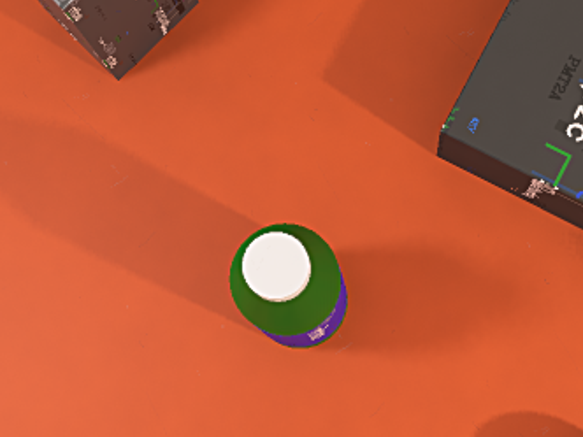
> The bottle at [288, 285] — depth in millimeters? Use a full sentence.
The z-distance from the camera to the bottle at [288, 285] is 550 mm.
> Work out how far the point at [338, 207] is from the camera's viewpoint. Report lengths in millimeters. Use a full sentence.
Looking through the camera, the point at [338, 207] is about 703 mm away.
> Work out how far the point at [561, 167] is from the camera's viewpoint. Report lengths in millimeters. Use a full sentence.
The camera sees the point at [561, 167] at a depth of 636 mm.
> I want to know how far the point at [408, 200] is from the camera. Report lengths in millimeters. Use a full sentence.
From where the picture was taken, the point at [408, 200] is about 700 mm away.
> Depth estimate for the point at [513, 116], please. Report lengths in millimeters. Use a full sentence.
In camera coordinates, the point at [513, 116] has a depth of 643 mm.
